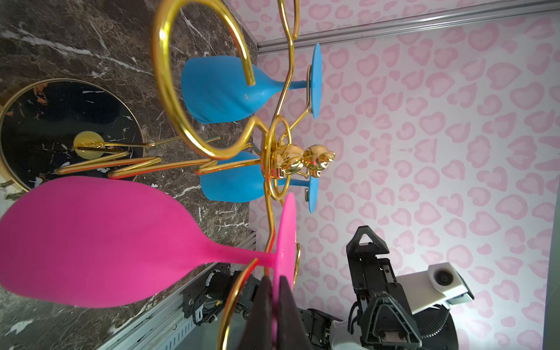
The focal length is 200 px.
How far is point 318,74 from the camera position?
222 mm

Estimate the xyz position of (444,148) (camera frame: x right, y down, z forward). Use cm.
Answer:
(55.7, -8.0, 64.0)

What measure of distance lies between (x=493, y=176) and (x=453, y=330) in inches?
21.88

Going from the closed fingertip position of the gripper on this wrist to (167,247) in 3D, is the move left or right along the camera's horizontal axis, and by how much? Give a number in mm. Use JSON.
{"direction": "left", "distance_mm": 63}

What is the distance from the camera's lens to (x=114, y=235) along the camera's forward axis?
4.23 inches

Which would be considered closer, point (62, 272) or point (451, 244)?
point (62, 272)

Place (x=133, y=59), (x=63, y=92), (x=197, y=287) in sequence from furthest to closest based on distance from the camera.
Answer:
(x=197, y=287) > (x=133, y=59) > (x=63, y=92)

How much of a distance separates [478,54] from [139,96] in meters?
0.919

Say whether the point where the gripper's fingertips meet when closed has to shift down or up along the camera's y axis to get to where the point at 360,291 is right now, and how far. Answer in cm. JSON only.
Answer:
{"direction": "down", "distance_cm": 12.2}

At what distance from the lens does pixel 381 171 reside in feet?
2.312

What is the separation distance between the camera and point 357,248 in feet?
1.079

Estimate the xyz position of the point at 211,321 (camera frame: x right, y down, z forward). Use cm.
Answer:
(-18.4, 40.7, 57.8)

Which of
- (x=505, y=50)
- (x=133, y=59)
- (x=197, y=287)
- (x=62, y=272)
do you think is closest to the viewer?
(x=62, y=272)

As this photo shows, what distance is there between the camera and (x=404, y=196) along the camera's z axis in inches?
26.90

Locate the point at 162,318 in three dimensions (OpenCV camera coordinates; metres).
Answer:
(-0.241, 0.294, 0.427)

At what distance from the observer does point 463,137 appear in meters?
0.621

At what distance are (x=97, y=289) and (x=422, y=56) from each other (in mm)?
899

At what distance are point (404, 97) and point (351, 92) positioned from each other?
0.568 ft

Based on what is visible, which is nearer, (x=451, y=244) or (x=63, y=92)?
(x=63, y=92)

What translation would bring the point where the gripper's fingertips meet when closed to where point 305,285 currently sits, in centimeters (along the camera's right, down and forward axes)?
(13.4, 38.1, 72.0)

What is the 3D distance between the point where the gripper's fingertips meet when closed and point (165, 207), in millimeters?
85

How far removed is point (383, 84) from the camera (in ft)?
2.252

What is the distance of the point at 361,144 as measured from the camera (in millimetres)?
722

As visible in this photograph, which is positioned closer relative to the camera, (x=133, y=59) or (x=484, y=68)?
(x=133, y=59)

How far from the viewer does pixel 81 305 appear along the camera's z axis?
0.114 m

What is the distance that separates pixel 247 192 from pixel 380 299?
0.681 feet

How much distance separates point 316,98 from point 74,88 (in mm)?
306
